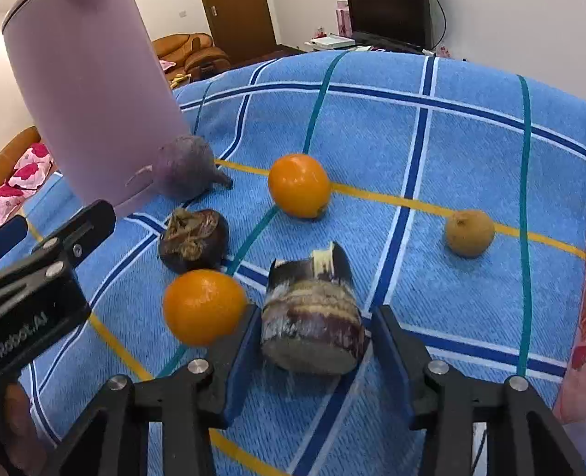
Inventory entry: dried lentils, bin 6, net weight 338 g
Question: Is the blue checked cloth located at (x=451, y=143) more in the foreground than the small tan fruit located at (x=469, y=233)? Return JSON.
Answer: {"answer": false}

Question: Range to the dark wrinkled fruit located at (x=195, y=240) (cm)? A rough figure will do. Return JSON.
Answer: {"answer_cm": 14}

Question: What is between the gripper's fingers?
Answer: a dark reddish-brown object

Question: is point (x=118, y=299) nearer to camera compared to point (x=187, y=117)
Return JSON.
Answer: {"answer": true}

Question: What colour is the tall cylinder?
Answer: pale purple

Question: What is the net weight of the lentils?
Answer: 338 g

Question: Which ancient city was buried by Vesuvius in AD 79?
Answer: Pompeii was buried by the eruption of Vesuvius in AD 79.

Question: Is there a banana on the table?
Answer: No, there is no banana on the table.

